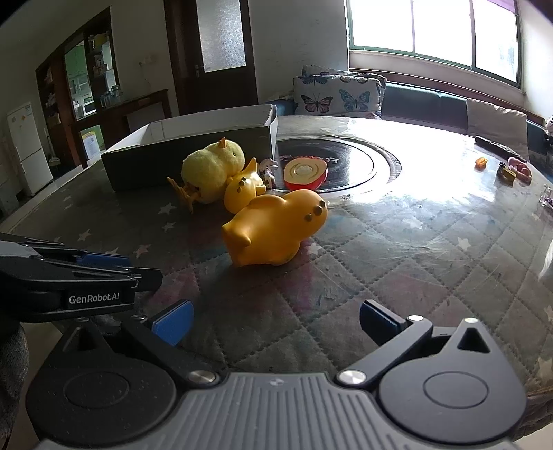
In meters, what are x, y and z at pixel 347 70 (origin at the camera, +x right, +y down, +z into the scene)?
(0.553, -1.332, 1.653)

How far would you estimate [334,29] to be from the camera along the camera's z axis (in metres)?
1.476

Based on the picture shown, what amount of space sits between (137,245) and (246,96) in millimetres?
2319

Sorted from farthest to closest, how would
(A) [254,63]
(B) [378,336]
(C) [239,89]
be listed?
(C) [239,89] > (A) [254,63] > (B) [378,336]

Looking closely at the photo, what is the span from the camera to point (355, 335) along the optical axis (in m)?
0.155

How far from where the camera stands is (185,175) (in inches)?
10.34

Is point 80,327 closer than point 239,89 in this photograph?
Yes

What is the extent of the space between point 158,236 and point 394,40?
288.4 centimetres

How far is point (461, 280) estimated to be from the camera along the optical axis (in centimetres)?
17.6

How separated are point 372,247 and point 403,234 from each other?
0.137 ft

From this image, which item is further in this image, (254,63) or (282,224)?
(254,63)

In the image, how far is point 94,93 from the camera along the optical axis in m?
2.295

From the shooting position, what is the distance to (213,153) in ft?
0.865

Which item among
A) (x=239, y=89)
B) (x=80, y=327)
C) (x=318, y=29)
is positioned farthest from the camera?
(x=239, y=89)

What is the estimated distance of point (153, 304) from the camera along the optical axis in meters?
0.186

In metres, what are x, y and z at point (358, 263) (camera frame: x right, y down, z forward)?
(0.068, 0.019, 0.206)

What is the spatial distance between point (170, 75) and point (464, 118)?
8.668 ft

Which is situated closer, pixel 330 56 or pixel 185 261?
pixel 185 261

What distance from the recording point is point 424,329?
0.250 ft

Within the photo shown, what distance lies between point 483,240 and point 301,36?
82.79 inches

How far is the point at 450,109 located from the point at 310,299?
206.5 centimetres

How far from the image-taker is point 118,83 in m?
2.074

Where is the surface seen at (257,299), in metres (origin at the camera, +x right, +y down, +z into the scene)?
(-0.015, 0.044, 0.185)
